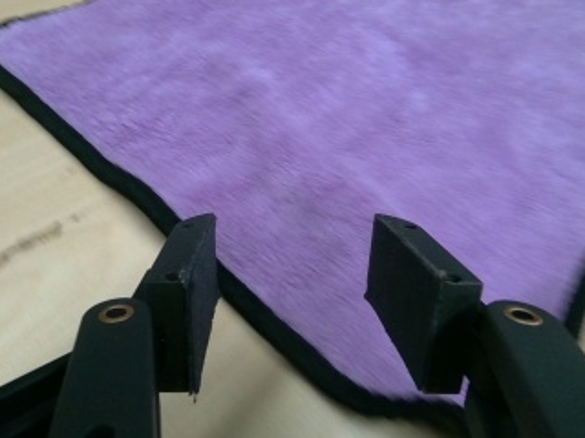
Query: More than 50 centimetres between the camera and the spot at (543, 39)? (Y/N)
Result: N
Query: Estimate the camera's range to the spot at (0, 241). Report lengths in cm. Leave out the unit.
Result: 14.5
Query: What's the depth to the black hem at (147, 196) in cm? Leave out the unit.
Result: 16.8
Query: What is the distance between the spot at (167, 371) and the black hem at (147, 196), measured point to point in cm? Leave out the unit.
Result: 11.0
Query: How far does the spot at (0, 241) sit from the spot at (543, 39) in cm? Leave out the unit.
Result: 35.7
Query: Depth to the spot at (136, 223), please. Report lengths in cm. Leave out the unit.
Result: 16.0
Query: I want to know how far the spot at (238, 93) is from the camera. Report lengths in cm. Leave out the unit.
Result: 21.2
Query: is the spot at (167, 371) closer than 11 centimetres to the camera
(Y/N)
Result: Y
